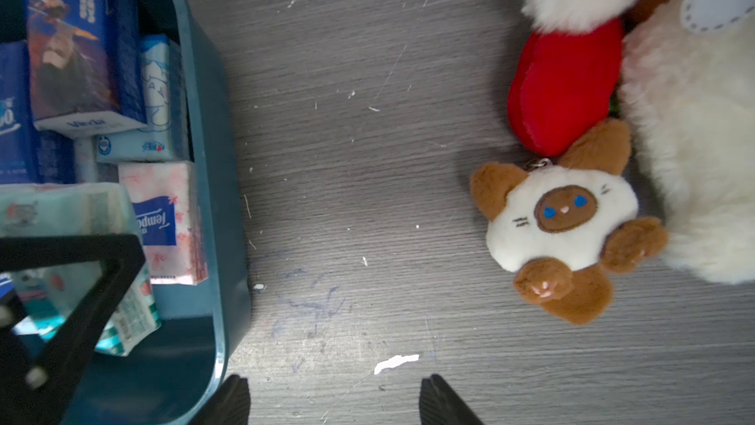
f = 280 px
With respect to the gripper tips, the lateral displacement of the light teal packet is 12.6 centimeters to the left.
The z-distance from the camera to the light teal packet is 12.6 centimeters.
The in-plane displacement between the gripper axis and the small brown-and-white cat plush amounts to 11.9 centimeters to the right and 2.1 centimeters up.
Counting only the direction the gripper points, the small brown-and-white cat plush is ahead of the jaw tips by 7.6 centimeters.
